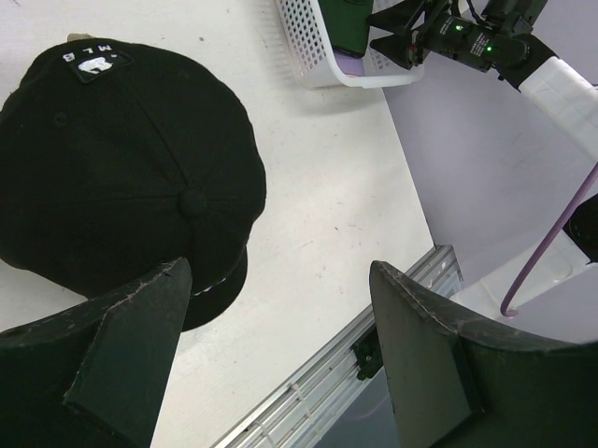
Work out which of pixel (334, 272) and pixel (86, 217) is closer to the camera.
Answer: pixel (86, 217)
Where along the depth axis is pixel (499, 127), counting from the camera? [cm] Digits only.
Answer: 68.7
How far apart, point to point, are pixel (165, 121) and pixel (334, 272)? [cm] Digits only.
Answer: 44.7
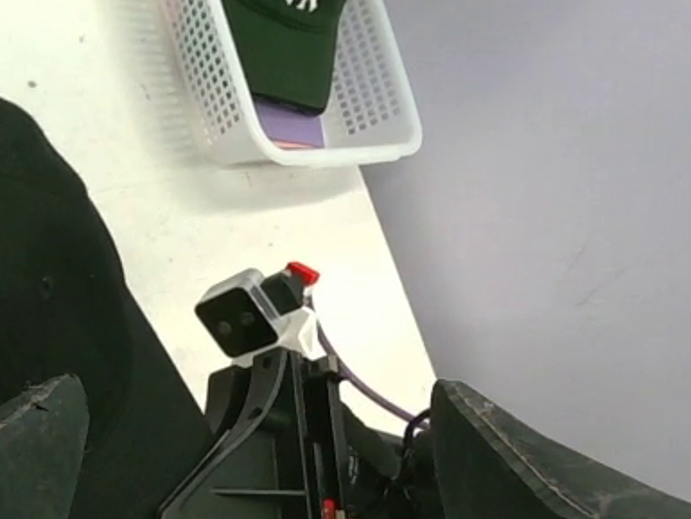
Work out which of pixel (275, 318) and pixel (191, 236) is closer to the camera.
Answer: pixel (275, 318)
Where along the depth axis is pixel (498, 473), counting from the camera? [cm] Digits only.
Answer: 10.3
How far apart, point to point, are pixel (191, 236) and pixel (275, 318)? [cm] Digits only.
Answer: 26.6
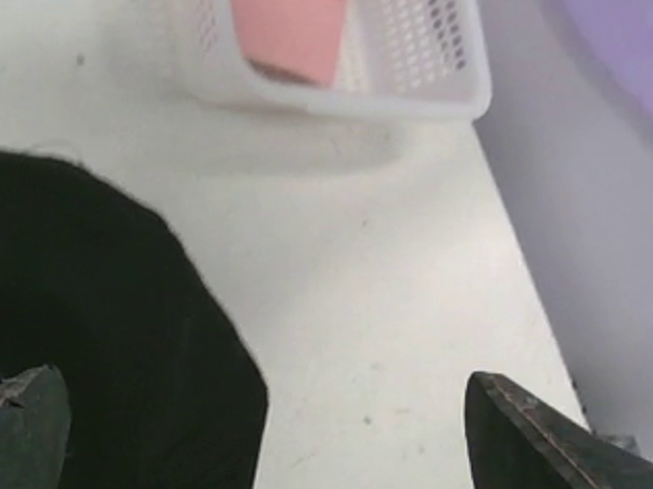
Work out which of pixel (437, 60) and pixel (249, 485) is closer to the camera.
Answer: pixel (249, 485)
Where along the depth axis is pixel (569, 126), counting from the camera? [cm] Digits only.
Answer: 81.8
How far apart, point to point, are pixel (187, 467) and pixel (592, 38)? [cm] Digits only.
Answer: 65.0
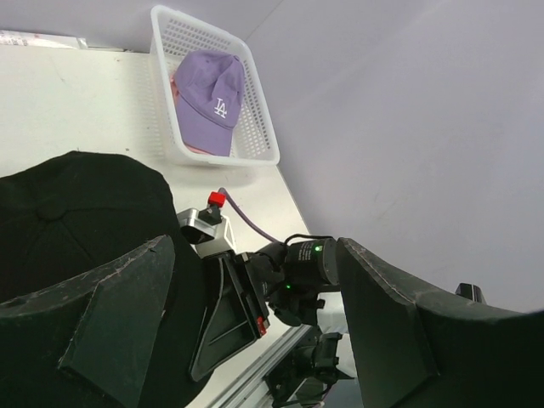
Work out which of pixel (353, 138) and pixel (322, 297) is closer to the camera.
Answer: pixel (322, 297)
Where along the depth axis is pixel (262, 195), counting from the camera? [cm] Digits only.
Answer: 84.7
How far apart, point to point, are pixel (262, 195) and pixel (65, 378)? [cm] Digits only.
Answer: 77.9
